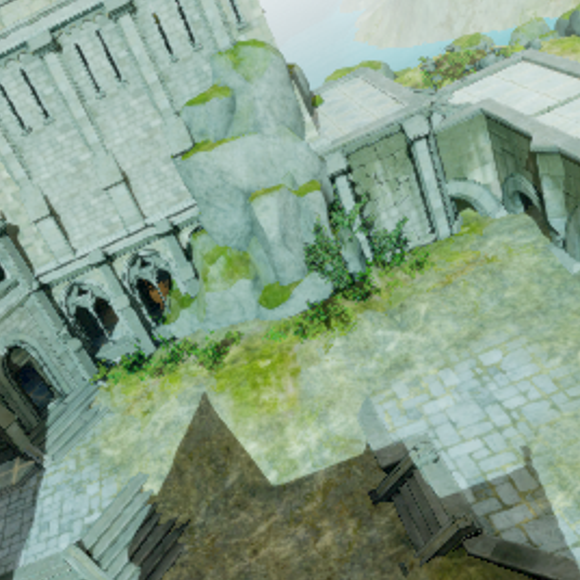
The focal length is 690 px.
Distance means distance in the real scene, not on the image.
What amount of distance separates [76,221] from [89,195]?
129 cm

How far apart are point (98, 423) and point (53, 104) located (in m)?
13.7

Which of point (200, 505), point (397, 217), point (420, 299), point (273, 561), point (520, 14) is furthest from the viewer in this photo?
point (520, 14)

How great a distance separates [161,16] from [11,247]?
36.6ft

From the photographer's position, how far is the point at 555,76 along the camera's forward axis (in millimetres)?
31101

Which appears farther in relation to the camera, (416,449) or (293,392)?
(293,392)

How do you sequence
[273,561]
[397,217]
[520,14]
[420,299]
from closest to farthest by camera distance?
1. [273,561]
2. [420,299]
3. [397,217]
4. [520,14]

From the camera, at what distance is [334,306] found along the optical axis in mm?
29049

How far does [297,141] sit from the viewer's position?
93.2 ft

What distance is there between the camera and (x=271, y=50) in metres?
27.5

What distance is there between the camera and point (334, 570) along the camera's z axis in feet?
68.5

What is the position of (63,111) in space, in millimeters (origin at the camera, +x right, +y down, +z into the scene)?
(-9217, -7159, 27246)

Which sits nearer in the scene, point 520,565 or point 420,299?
point 520,565

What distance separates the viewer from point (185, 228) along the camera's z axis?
30218mm

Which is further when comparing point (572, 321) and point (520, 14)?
point (520, 14)

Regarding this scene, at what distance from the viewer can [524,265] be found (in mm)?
29099

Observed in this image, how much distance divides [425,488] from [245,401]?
793cm

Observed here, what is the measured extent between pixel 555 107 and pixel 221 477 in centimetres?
1876

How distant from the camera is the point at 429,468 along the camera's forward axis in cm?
2191

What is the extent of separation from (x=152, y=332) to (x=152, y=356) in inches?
44.9

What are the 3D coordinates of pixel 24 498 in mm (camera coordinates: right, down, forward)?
(-11085, 8708, 27018)

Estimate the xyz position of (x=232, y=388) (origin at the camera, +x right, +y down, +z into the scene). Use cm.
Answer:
(-241, 394, 2718)

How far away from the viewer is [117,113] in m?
27.7
